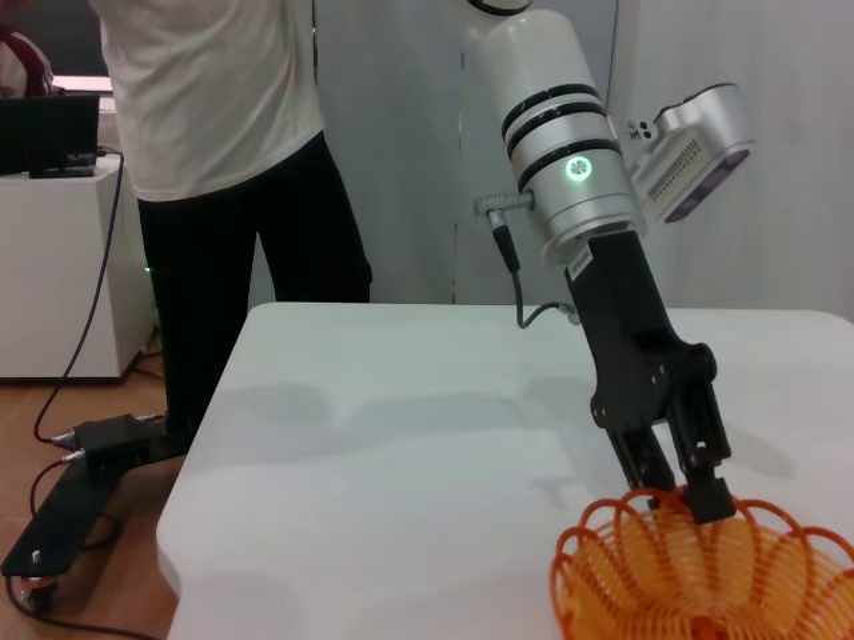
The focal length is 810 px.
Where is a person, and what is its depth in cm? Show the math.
Position in the image: (228, 200)
Endpoints: (140, 223), (344, 185)
Apparent span = √((344 - 140)² + (223 - 185)²) = 208 px
True span ≈ 32.4 cm
Distance = focal length · true span / apparent span = 810 · 32.4 / 208 = 126.2 cm
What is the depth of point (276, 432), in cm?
54.2
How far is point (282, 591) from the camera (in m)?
0.396
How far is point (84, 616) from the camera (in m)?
1.422
